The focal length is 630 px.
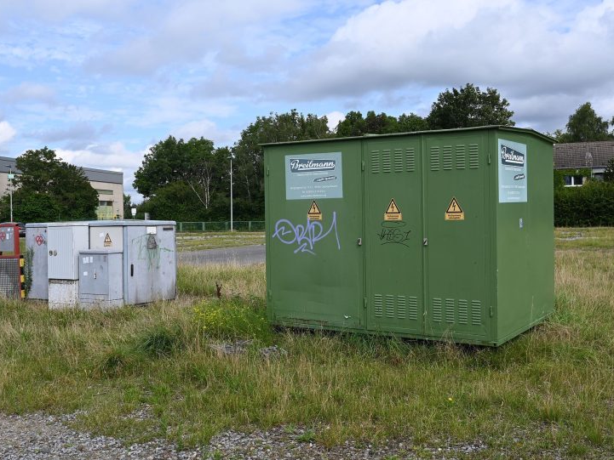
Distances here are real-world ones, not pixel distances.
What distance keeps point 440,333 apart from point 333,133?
70427 mm

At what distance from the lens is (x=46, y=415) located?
17.9 ft

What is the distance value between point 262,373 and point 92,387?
1692 millimetres

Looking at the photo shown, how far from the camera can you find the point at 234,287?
38.8ft

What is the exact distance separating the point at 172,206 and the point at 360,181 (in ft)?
217

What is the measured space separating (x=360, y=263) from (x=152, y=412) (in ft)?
9.63

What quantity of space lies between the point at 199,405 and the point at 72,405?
3.81 ft

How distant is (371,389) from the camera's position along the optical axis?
5679 millimetres

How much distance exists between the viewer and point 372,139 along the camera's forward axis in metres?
7.15

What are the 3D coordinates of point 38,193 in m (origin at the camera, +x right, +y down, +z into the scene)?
(-27.16, -3.71, 64.30)

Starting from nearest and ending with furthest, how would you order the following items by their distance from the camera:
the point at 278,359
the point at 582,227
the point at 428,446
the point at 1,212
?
1. the point at 428,446
2. the point at 278,359
3. the point at 582,227
4. the point at 1,212

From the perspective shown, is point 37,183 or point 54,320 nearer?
point 54,320

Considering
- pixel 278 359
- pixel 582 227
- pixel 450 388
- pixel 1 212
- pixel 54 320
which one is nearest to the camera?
pixel 450 388

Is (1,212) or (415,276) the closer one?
(415,276)

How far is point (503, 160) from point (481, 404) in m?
2.65

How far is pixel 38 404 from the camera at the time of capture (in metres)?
5.66

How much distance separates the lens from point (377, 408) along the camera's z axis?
5159 mm

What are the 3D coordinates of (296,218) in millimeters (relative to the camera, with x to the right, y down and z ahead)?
(-125, -136, 7747)

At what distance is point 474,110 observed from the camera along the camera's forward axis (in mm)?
60236

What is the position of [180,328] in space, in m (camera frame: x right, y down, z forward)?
(-1.51, 1.18, 7.54)

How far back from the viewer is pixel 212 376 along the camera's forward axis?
607 centimetres

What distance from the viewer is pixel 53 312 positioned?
33.0 feet

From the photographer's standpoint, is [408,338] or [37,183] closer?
[408,338]
